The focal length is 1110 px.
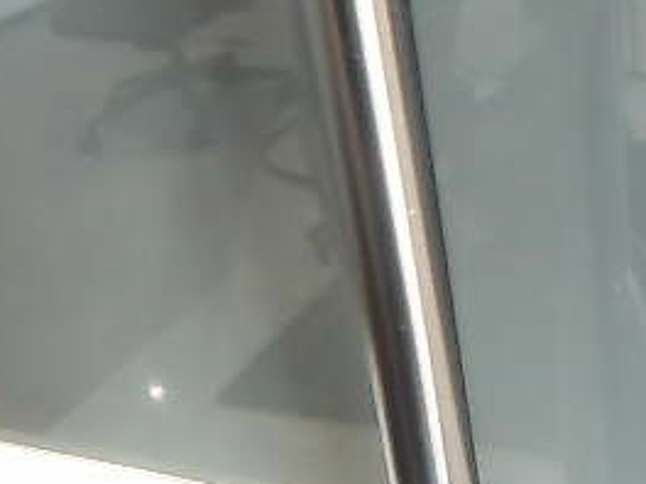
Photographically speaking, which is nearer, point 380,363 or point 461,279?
point 380,363

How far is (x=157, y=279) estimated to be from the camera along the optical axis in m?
0.430

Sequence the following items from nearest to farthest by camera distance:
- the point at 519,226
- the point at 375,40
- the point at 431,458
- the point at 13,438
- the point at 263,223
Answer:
the point at 375,40 → the point at 431,458 → the point at 519,226 → the point at 263,223 → the point at 13,438

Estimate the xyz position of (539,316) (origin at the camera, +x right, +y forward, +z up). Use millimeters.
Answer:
(68, 345, -23)

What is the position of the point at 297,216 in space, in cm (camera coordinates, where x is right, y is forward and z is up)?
(-0.9, 38.0, 0.9)

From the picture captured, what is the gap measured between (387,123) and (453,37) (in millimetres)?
70

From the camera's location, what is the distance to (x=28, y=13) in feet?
1.331

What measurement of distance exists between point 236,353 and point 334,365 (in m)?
0.045

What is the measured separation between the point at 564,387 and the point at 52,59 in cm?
21.3

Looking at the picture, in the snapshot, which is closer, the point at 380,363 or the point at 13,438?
the point at 380,363

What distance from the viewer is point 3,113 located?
0.434 metres

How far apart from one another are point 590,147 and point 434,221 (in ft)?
0.210

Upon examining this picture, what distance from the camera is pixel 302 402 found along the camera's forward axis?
418 millimetres

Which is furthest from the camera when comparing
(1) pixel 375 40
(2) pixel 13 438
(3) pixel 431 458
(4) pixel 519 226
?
(2) pixel 13 438

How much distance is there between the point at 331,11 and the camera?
252 mm

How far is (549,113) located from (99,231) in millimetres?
194

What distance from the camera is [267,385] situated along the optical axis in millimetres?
424

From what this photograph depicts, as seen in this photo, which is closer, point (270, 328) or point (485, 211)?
point (485, 211)

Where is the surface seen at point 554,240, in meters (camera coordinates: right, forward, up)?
(0.070, 0.331, 0.000)

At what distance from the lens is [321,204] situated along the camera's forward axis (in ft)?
1.221

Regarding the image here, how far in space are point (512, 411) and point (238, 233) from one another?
115 mm

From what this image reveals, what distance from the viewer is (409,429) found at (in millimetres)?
289

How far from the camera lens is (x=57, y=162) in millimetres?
430
